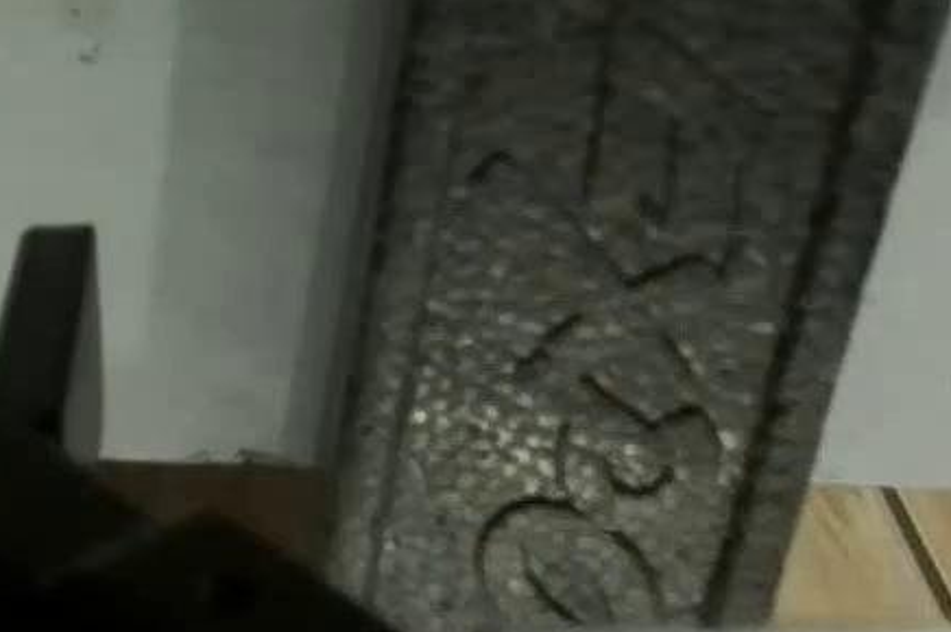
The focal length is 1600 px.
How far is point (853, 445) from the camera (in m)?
0.202
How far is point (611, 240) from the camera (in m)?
0.171
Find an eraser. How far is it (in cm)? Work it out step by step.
Position in the image: (672, 46)
Opposite edges: (381, 141), (875, 240)
Span in pixels = √((875 − 381)² + (240 − 141)²) = 504 px
Actual span ≈ 5.2 cm
Distance = focal length × actual span / span in pixels = 1600 × 5.2 / 504 = 16.5 cm
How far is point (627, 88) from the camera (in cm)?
16.5
